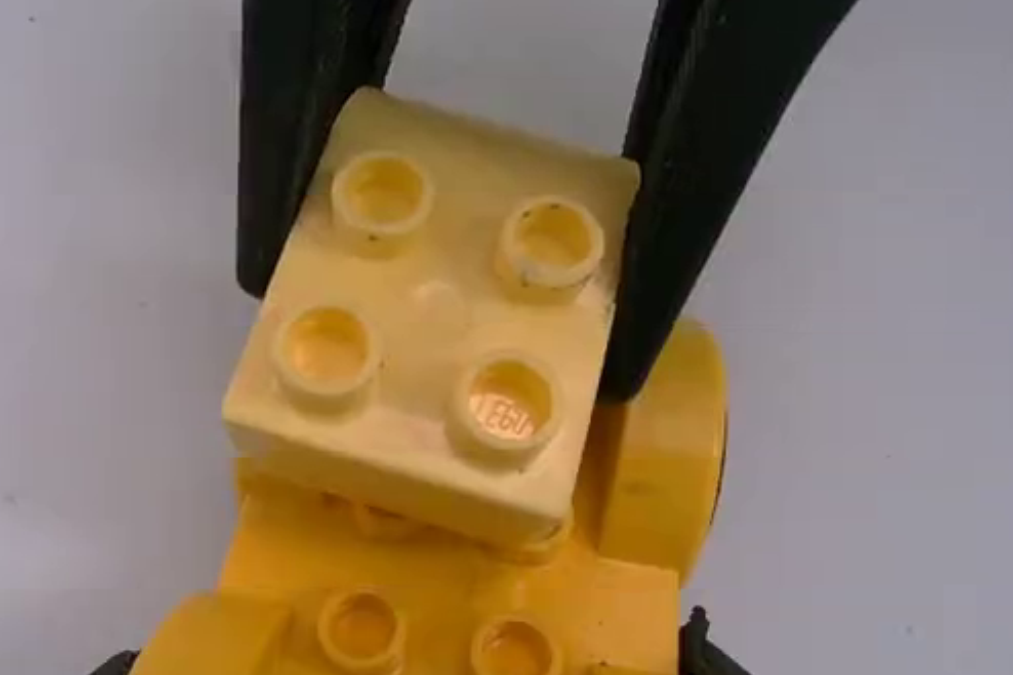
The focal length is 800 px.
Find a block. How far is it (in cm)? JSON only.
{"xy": [415, 380], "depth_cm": 7.5}
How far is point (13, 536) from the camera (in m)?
0.111
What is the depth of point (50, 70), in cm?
16.1
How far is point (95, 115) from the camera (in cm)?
15.5
